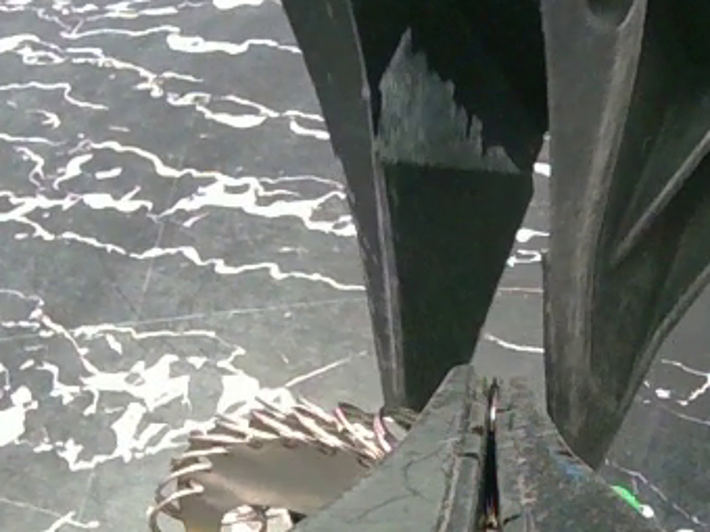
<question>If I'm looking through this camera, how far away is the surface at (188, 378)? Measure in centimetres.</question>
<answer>33.4</answer>
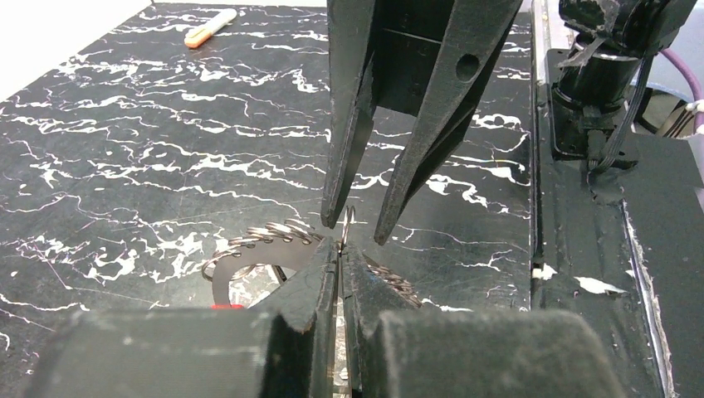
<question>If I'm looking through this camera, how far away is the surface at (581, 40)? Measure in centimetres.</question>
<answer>34.1</answer>
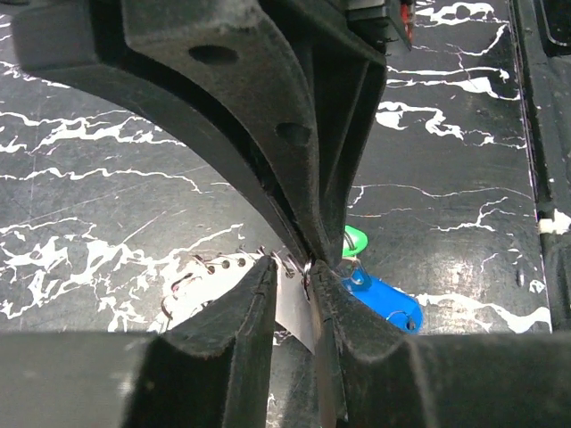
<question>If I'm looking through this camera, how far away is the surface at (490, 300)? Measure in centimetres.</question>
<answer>17.7</answer>
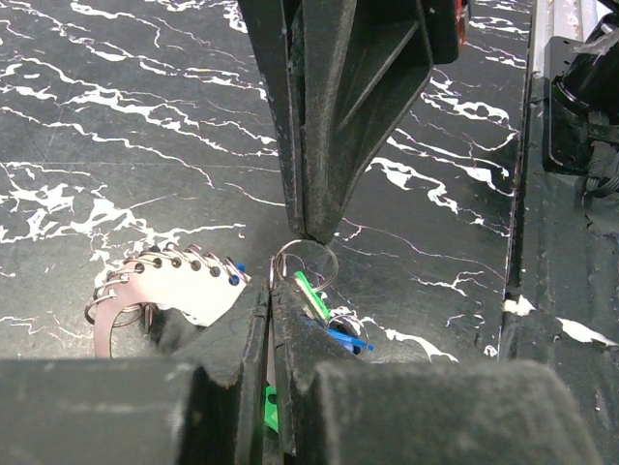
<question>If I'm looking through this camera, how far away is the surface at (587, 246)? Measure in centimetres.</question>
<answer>28.4</answer>
